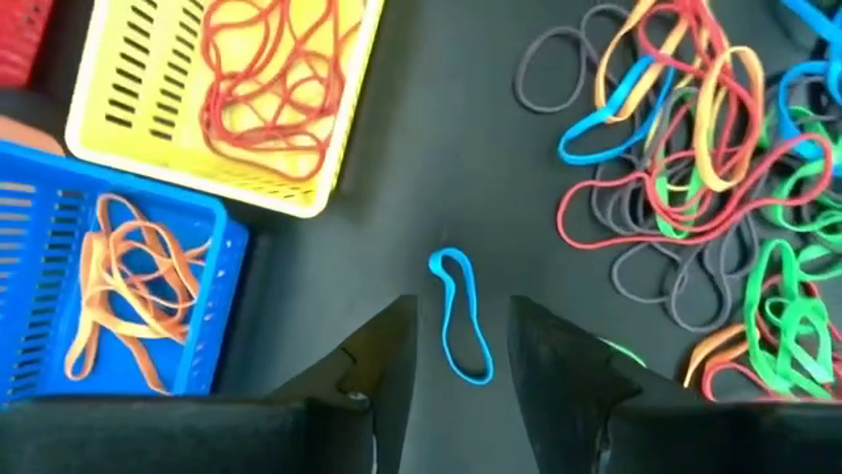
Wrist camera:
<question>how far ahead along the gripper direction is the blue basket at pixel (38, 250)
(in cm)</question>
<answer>10cm.</answer>
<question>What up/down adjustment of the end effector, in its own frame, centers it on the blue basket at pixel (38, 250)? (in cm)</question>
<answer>Down by 2cm.</answer>
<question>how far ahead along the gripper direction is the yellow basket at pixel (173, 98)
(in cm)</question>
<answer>13cm.</answer>
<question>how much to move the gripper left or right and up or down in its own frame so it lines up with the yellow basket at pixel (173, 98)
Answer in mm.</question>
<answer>Left by 142mm; up by 50mm.</answer>
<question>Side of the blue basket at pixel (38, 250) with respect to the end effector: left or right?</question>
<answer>Left.</answer>
